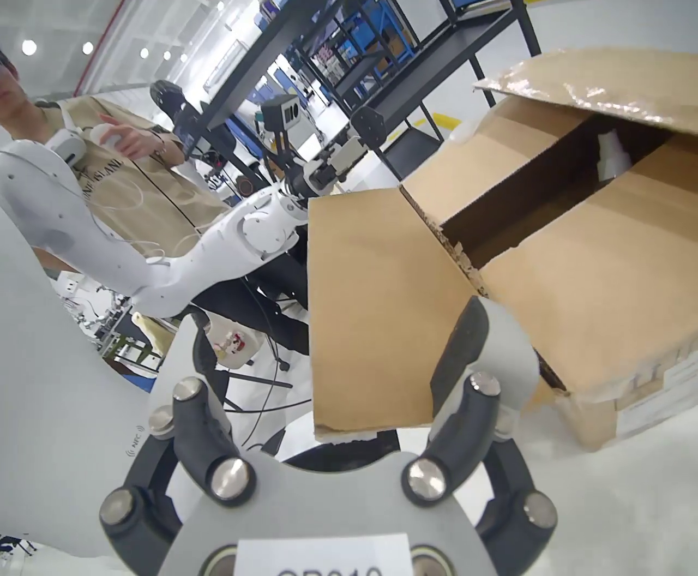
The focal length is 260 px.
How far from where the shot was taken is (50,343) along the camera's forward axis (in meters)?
0.25

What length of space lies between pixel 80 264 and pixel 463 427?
643mm

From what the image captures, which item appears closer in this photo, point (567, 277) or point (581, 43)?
point (567, 277)

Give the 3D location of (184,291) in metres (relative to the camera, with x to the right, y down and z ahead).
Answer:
(-0.334, 0.009, 0.552)

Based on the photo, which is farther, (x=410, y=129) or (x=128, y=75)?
(x=128, y=75)

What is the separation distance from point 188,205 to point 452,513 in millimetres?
1005

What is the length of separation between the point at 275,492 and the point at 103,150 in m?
1.05

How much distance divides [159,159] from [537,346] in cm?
107.5

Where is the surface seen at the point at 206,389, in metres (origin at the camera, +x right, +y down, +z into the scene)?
(-0.041, 0.031, 0.079)

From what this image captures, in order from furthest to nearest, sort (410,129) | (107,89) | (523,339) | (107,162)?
(107,89), (410,129), (107,162), (523,339)

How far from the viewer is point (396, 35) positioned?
8.710 feet

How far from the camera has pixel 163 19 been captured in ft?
12.20

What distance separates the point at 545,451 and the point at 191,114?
5.441 ft

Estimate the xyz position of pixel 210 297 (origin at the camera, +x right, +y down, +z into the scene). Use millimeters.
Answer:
(-377, 30, 751)

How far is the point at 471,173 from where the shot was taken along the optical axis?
250 millimetres

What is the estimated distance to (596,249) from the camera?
145 millimetres

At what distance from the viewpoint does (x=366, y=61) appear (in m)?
1.43

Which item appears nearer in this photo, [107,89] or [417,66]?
[417,66]

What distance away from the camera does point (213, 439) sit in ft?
0.22

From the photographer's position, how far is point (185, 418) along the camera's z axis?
2.77 inches

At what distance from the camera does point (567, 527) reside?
0.627ft

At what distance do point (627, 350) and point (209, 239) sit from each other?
554 millimetres

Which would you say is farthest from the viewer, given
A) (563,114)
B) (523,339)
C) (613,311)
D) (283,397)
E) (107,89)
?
(107,89)
